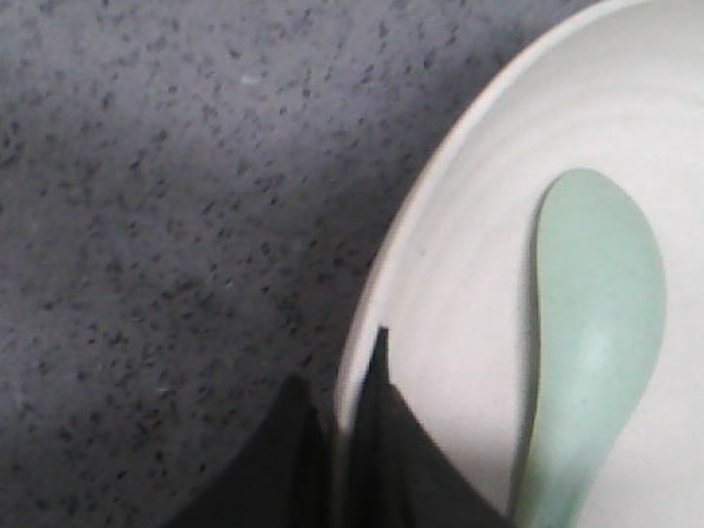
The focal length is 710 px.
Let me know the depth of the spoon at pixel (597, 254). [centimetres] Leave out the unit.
18.8
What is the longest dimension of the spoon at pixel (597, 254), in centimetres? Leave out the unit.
8.6
